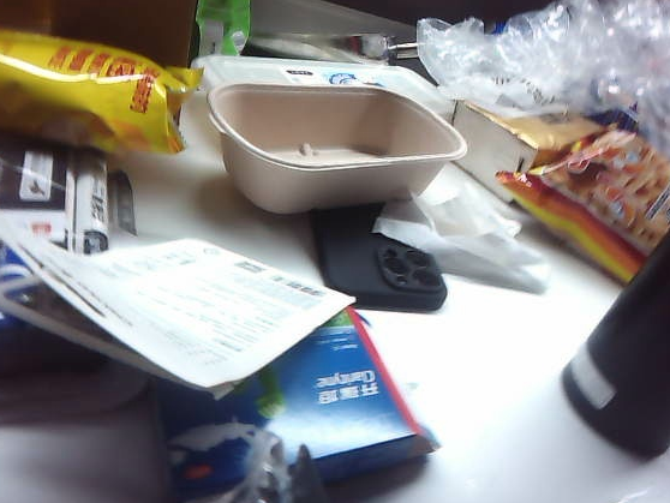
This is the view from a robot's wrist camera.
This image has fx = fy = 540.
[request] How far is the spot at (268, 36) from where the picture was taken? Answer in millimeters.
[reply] I'd estimate 590 mm.
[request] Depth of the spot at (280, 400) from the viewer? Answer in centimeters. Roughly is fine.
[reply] The depth is 23 cm.
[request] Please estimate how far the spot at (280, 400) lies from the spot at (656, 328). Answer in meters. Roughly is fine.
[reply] Best guess: 0.18 m.
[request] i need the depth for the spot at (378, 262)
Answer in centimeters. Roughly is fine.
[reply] Depth: 34 cm.
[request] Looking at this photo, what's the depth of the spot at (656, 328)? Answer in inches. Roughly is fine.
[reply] Roughly 10 in.
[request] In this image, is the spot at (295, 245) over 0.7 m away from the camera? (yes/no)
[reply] No
